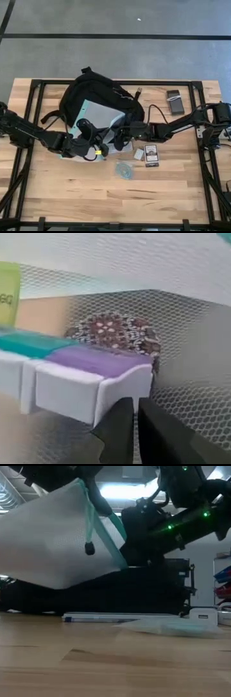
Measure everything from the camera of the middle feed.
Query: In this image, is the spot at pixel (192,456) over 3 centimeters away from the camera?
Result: yes
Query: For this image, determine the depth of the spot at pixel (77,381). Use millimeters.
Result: 95 millimeters
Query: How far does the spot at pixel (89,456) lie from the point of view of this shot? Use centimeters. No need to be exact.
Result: 6 centimeters
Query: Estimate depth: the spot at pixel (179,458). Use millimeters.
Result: 61 millimeters
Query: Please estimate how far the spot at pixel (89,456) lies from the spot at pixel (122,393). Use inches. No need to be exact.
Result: 2 inches
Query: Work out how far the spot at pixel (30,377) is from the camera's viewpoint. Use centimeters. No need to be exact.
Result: 10 centimeters
